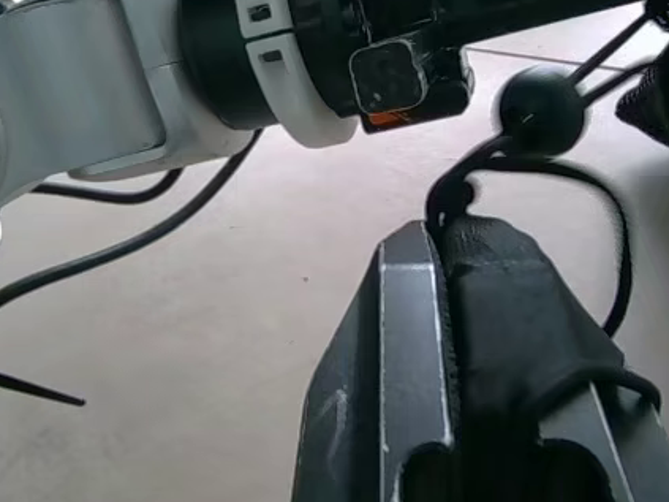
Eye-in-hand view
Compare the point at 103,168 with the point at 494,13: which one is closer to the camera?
The point at 494,13

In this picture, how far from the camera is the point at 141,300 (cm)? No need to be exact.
35 cm

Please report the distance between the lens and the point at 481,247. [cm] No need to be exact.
8 cm

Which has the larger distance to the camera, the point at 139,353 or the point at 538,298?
The point at 139,353

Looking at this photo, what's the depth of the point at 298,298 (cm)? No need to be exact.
29 cm

